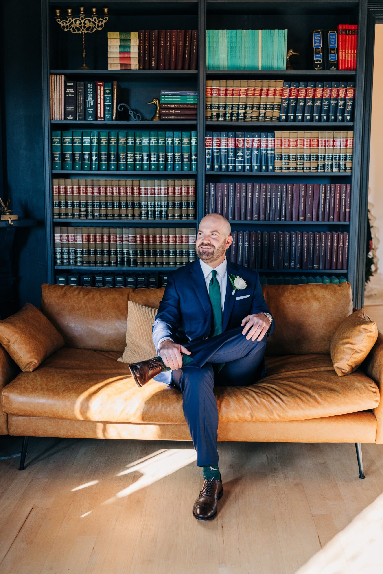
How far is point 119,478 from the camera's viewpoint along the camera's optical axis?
229 centimetres

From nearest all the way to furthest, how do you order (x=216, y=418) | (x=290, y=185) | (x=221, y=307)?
(x=216, y=418) < (x=221, y=307) < (x=290, y=185)

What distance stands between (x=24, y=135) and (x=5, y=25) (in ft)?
2.83

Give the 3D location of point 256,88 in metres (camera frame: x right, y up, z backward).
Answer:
(0.45, 1.40, -3.57)

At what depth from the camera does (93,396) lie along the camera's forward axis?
7.41ft

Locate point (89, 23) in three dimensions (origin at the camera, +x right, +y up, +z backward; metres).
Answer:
(-0.72, 1.87, -3.61)

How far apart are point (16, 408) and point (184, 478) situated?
32.3 inches

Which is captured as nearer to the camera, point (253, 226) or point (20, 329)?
point (20, 329)

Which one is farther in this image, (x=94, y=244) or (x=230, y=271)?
(x=94, y=244)

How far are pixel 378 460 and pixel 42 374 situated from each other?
167cm

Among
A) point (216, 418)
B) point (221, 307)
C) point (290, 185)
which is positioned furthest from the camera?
point (290, 185)

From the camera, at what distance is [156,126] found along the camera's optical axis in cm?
386

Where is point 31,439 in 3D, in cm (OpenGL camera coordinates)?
(-84, -80, -268)

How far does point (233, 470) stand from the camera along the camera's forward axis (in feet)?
7.76

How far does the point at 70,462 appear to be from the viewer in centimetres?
244

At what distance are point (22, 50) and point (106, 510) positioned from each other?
3.54m

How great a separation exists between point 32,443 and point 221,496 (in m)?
1.08

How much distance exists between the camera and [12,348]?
7.89 feet

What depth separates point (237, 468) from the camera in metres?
2.39

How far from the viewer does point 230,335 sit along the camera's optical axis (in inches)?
89.6

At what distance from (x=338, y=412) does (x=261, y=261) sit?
171cm

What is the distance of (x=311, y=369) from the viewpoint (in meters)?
2.53

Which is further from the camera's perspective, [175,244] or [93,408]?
[175,244]
